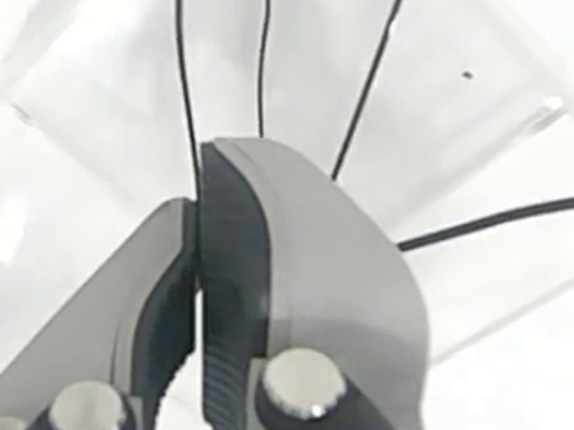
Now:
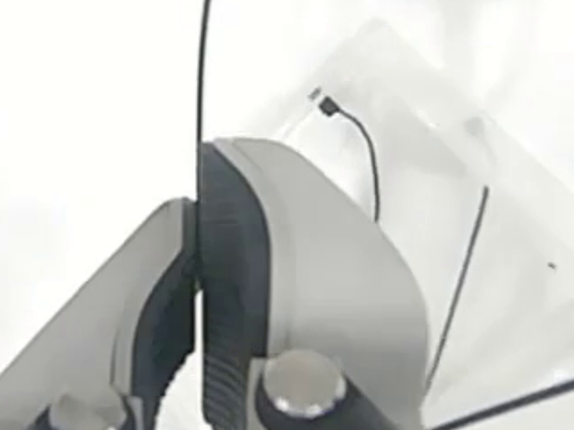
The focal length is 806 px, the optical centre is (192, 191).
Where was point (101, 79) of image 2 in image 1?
out of view
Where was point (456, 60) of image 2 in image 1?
out of view
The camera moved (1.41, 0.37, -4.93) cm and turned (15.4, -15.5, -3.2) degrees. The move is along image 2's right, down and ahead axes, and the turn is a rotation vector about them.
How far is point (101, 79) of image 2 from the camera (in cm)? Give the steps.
In image 1: out of view, so can't triangulate
Depth by eye: about 21.8 cm
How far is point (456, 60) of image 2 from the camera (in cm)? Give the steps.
In image 1: out of view, so can't triangulate
Depth by eye: about 18.3 cm
